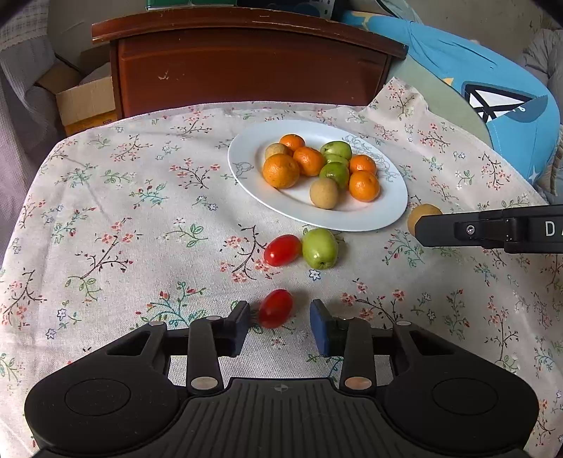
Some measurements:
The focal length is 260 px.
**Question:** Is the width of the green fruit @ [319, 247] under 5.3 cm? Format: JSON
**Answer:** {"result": true}

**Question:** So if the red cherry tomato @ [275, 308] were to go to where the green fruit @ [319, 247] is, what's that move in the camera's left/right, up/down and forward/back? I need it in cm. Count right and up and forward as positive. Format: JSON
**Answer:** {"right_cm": 3.1, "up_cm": 3.7, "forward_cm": 3.0}

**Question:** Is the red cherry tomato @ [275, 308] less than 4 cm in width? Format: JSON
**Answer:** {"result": true}

